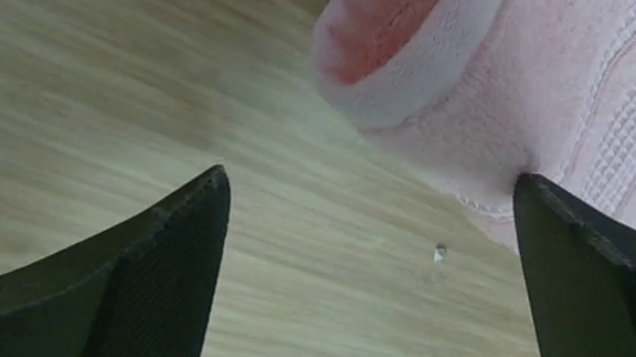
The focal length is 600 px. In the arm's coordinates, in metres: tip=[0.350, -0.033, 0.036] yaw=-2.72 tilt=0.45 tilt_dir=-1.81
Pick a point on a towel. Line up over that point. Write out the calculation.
Towel: pixel (624, 5)
Going straight down, the gripper lands at: (353, 135)
Offset right in the picture ≈ 0.077 m
Offset up in the picture ≈ 0.033 m
Picture right, in the arm's axes = (cos(yaw), sin(yaw)) = (cos(-2.72), sin(-2.72)) = (-0.912, -0.409)
Picture up, in the arm's axes = (-sin(yaw), cos(yaw)) = (0.409, -0.912)
Move = offset right × picture right + offset up × picture up = 0.077 × (-0.912, -0.409) + 0.033 × (0.409, -0.912) = (-0.057, -0.062) m
Target = tip + move = (0.350, -0.033) + (-0.057, -0.062) = (0.293, -0.095) m
Distance to move = √((-0.057)² + (-0.062)²) = 0.084 m
Lined up before the move (within 0.02 m)? 0.084 ≥ 0.02, so no
